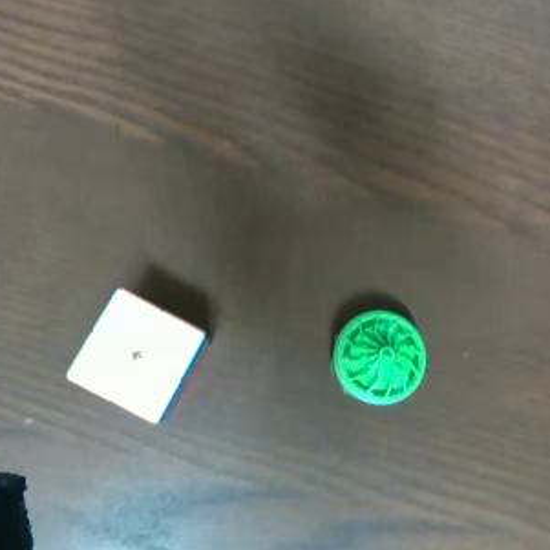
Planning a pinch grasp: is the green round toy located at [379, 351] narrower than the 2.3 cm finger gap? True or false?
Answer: false
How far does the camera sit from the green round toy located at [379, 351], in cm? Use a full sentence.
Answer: In camera coordinates, the green round toy located at [379, 351] has a depth of 32.7 cm.
